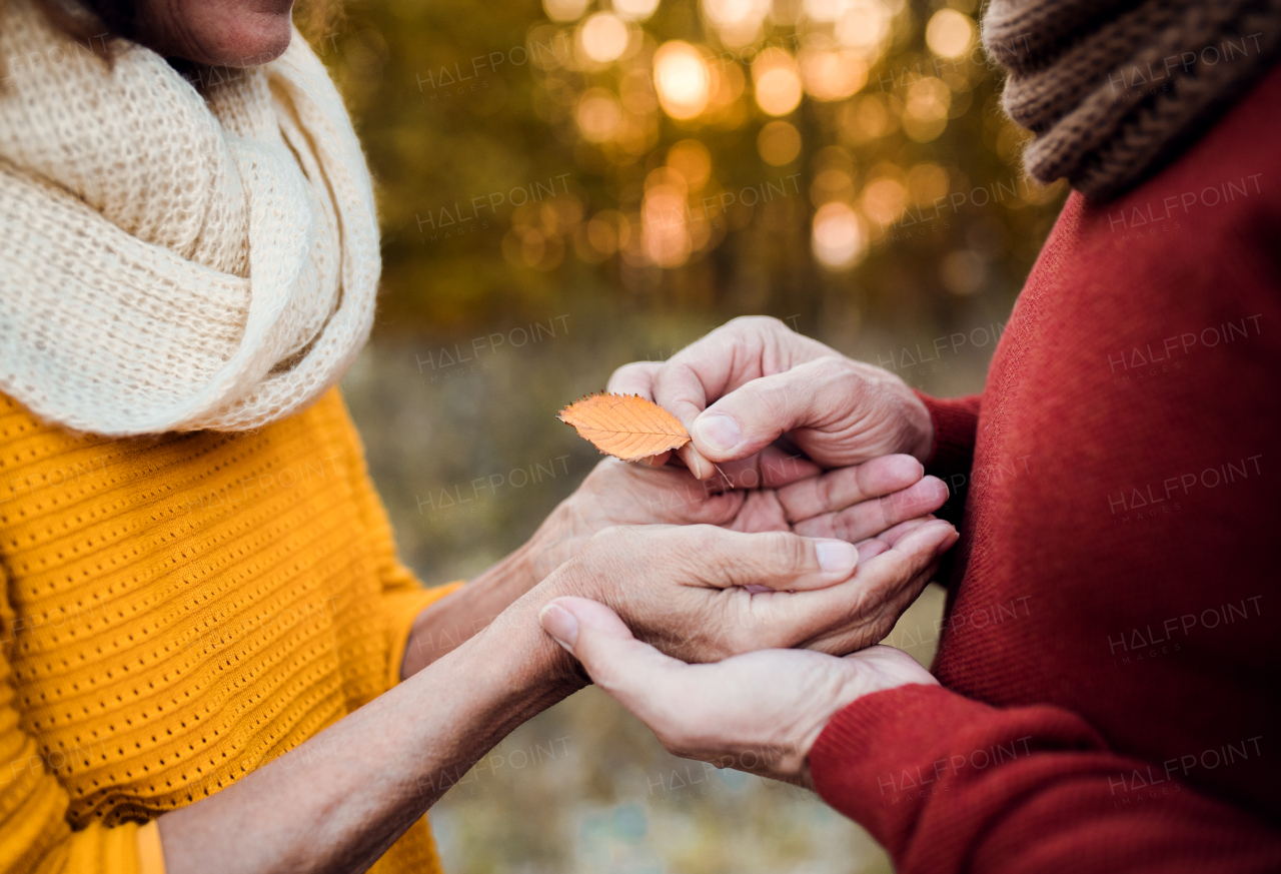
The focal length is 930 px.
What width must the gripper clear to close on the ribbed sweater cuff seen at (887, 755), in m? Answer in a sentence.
The estimated width of the ribbed sweater cuff seen at (887, 755) is 0.072 meters.
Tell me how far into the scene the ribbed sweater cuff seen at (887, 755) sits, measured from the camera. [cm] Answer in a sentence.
The distance between the lens and the ribbed sweater cuff seen at (887, 755) is 41.1 centimeters.
